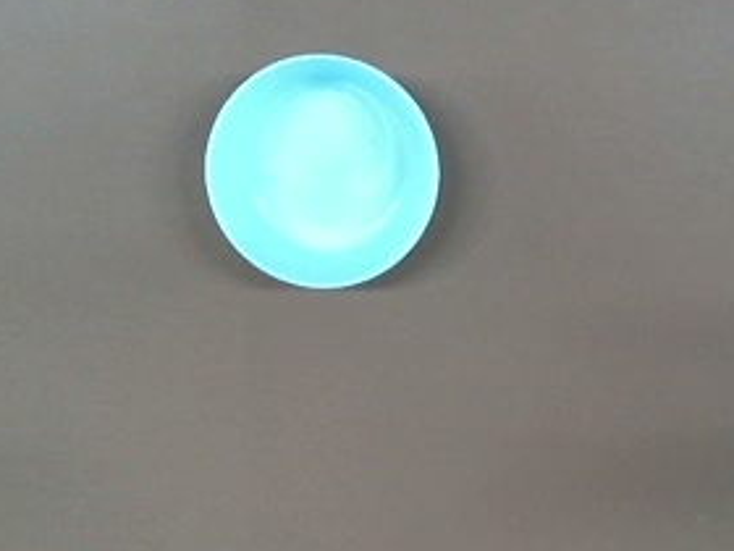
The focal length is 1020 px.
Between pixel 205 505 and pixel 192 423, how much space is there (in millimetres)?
52

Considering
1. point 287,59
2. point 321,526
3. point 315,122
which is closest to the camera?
point 287,59

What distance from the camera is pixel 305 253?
57.5cm

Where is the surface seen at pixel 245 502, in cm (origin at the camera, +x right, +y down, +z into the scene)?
(-7.2, 13.7, 61.1)

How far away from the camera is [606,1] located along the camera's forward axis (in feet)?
1.808

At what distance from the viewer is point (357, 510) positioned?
610 millimetres

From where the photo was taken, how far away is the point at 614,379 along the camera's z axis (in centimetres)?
59.0

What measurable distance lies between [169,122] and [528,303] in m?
0.225

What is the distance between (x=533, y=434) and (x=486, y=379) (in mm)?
45

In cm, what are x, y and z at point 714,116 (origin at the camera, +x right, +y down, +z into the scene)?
(19.5, -8.9, 56.0)

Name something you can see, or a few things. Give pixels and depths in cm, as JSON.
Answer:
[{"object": "blue bowl", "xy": [323, 169], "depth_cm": 57.2}]

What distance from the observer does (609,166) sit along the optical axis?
0.568 m

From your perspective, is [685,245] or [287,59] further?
[685,245]

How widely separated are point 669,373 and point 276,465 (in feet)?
0.787

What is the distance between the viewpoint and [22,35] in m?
0.566

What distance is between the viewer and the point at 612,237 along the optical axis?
0.575 m

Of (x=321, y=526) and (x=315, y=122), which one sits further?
(x=321, y=526)

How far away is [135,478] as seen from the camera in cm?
61.0
